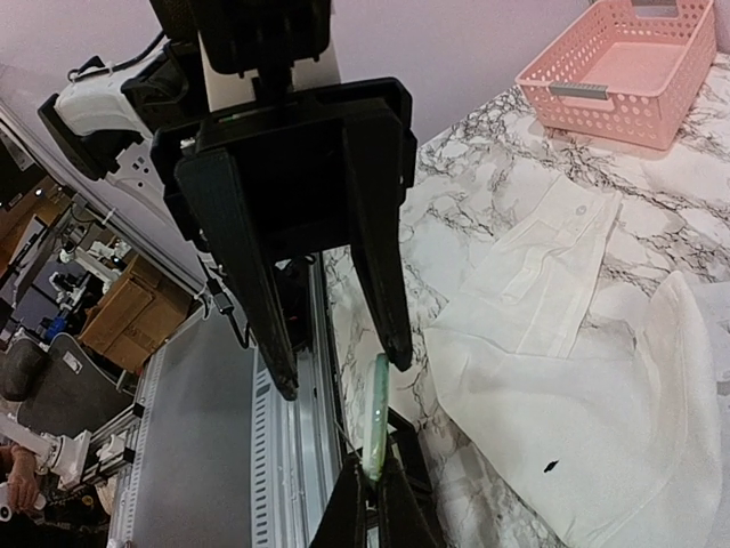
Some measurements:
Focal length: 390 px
[request] Which is the more faraway one, pixel 131,379 or pixel 342,474?
[reply] Pixel 131,379
[request] Taking depth into account, what's the distance between pixel 204,315 and pixel 351,341? A rough figure will do.
[reply] 48 cm
[request] quick check: pixel 148,131 or pixel 351,341 closer to cam?
[reply] Pixel 148,131
[request] Which one is more distant from the lens: pixel 204,315 or pixel 246,467?
[reply] Pixel 204,315
